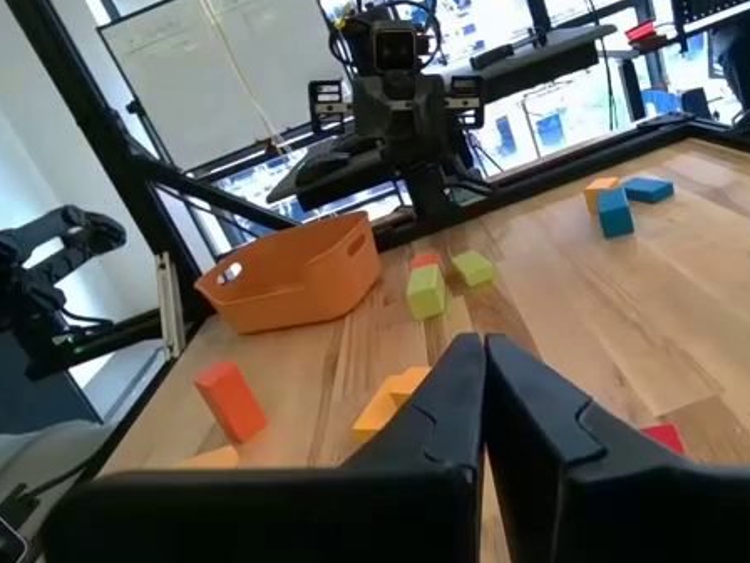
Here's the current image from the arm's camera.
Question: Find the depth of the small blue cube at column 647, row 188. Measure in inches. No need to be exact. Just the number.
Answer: 24

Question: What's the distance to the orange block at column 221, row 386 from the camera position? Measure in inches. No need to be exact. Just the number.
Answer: 17

